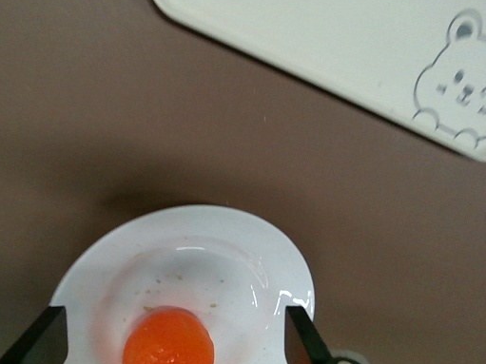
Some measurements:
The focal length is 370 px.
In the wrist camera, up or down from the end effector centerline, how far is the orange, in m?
0.085 down
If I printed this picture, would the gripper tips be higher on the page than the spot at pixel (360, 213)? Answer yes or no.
no
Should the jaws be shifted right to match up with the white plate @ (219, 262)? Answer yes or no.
yes
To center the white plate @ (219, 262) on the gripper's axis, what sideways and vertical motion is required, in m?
0.027 right; 0.030 down
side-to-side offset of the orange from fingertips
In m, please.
0.014 left
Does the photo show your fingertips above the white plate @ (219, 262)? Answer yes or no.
no
